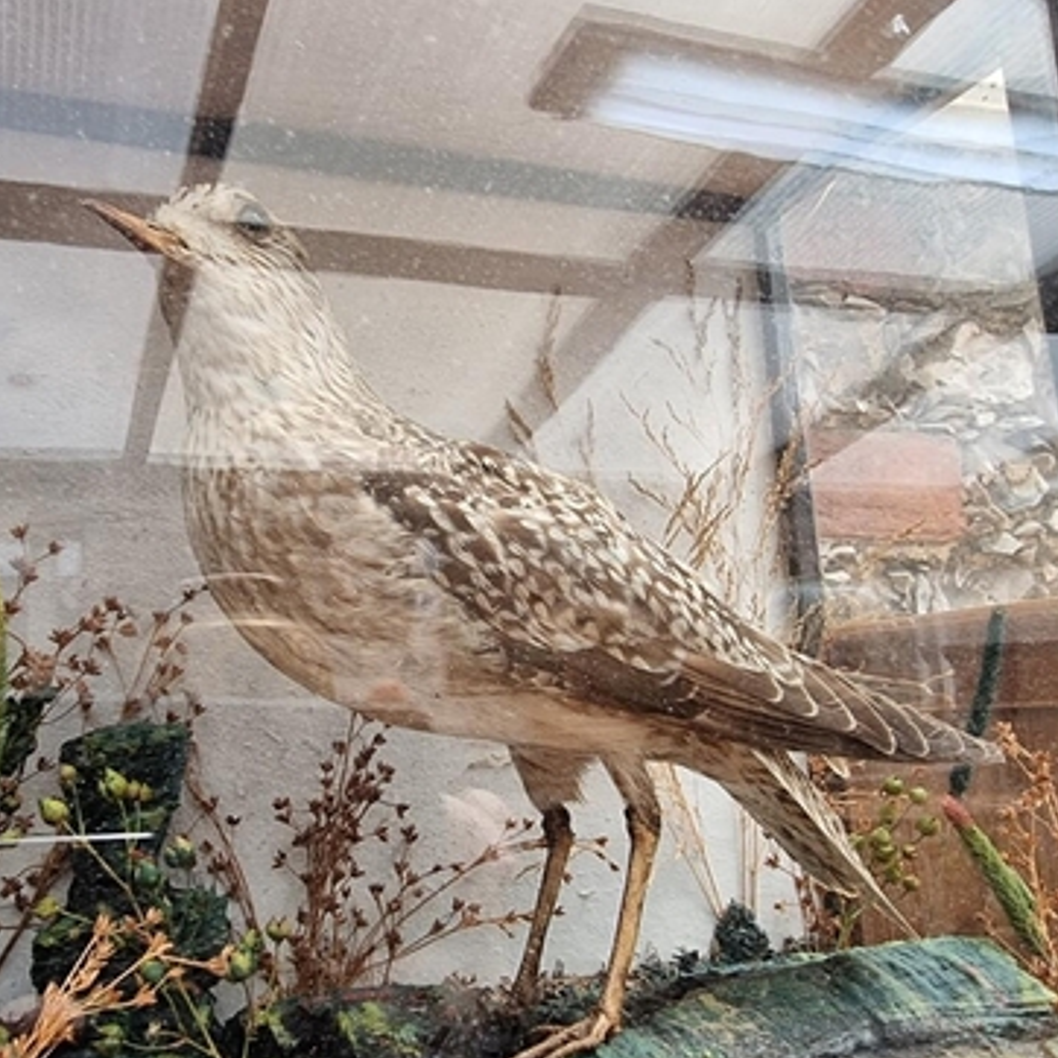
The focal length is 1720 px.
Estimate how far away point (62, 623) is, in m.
0.587
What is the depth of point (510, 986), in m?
0.589
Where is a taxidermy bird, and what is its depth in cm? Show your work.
Location: (483, 591)
Endpoints: (97, 206), (878, 898)
Size in pixels = √((878 − 97)² + (898 − 206)²) = 1043 px
True size ≈ 37.0 cm
Distance = focal length × true size / size in pixels = 1720 × 37.0 / 1043 = 61.0 cm
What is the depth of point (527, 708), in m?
0.601
